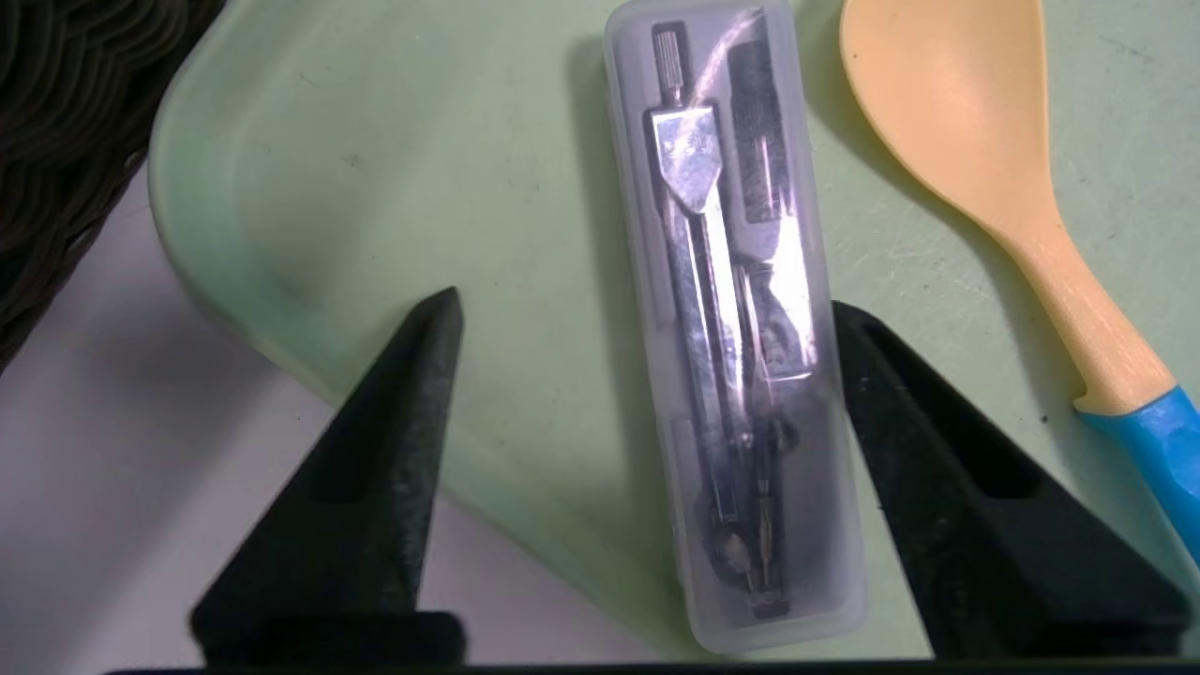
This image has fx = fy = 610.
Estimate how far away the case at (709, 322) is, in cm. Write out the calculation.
Actual size ≈ 3.4 cm
Opposite edges: (644, 331), (830, 307)
Size in pixels = √((830 − 644)² + (331 − 307)²) = 188 px
Depth = focal length × actual size ÷ size in pixels = 610 × 3.4 ÷ 188 = 11.0 cm
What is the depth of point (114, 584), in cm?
12.4
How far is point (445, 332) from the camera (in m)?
0.11
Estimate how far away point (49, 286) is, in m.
0.12
